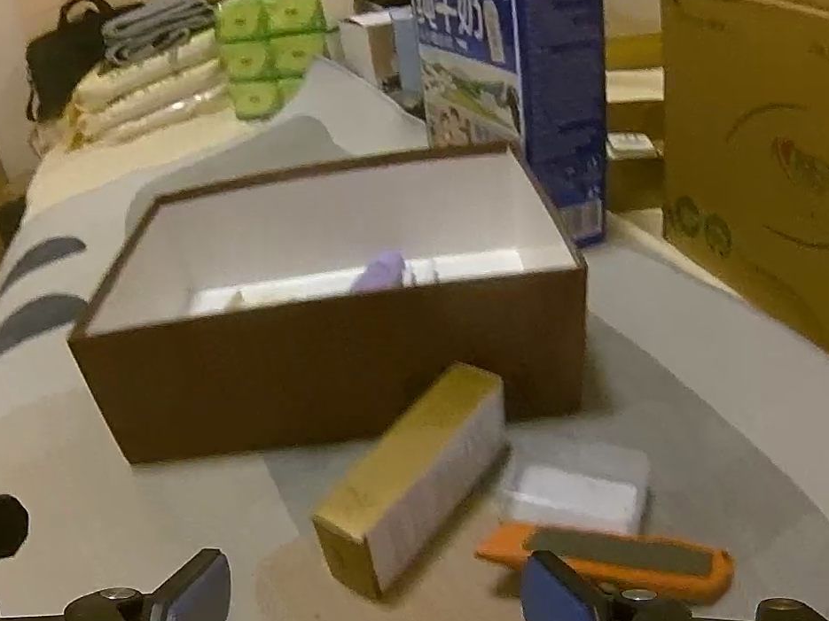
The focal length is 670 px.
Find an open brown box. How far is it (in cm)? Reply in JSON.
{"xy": [308, 359], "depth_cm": 41.7}
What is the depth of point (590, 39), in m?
0.489
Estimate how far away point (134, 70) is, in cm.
120.8
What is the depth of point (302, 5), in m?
0.970
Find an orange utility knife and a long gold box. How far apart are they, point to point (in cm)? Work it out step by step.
Orange utility knife: at (609, 558), depth ≈ 32.6 cm
Long gold box: at (410, 478), depth ≈ 35.2 cm
Gap across the image ≈ 11.2 cm
Depth gap = 35.2 - 32.6 = 2.6 cm
Distance = √(gap across the image² + depth gap²) = √(11.2² + 2.6²) = 11.5 cm
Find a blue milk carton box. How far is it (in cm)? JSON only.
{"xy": [512, 75], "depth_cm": 51.1}
